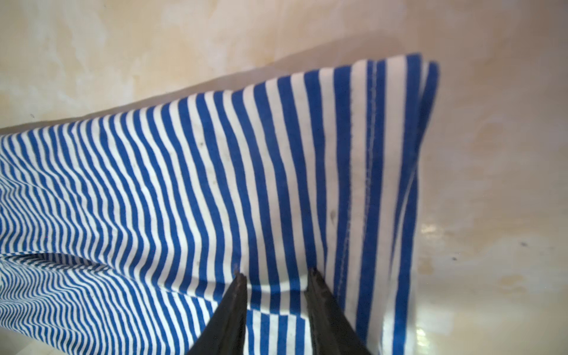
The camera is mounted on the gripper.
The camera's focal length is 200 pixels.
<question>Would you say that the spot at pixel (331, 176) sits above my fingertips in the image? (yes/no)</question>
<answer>Yes.</answer>
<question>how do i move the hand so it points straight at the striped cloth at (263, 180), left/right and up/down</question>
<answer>Move 7 millimeters to the left and 44 millimeters up.</answer>
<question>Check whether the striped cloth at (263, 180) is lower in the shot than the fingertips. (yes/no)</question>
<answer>No.</answer>
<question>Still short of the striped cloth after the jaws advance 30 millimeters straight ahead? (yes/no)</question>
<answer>no</answer>
